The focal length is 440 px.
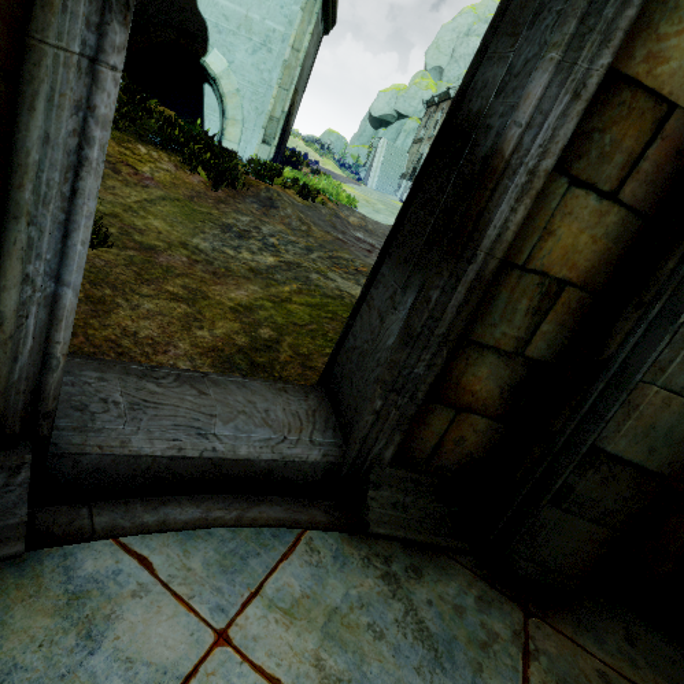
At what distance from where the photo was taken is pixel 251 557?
1.94 metres

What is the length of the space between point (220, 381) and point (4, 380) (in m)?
1.21

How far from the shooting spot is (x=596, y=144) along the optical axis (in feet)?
5.99

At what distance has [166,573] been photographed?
172cm

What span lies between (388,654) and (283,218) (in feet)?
25.2

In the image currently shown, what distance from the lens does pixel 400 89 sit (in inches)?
1636

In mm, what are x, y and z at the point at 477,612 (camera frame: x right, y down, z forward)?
(652, 1297, 2186)

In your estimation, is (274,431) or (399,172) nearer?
(274,431)

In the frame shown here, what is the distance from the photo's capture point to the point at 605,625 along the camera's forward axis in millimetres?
2458

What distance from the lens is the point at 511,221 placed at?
1863 millimetres

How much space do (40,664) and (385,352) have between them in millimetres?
1750

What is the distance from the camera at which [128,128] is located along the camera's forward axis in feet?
27.9

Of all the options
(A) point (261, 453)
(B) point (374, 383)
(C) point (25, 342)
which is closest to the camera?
(C) point (25, 342)

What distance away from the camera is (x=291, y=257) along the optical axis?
6417 mm

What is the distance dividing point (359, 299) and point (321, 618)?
5.39ft

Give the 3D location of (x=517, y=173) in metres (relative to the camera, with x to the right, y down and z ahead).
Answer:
(0.72, -0.70, 1.81)

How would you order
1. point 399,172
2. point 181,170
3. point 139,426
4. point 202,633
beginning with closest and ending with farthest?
point 202,633, point 139,426, point 181,170, point 399,172

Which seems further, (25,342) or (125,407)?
(125,407)

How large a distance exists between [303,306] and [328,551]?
10.6 ft

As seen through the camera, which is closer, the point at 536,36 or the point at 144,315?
the point at 536,36

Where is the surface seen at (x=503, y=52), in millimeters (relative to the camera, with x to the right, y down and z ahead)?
(728, -1306, 1952)

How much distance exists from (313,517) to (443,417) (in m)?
0.85

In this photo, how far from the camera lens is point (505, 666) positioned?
6.52 feet
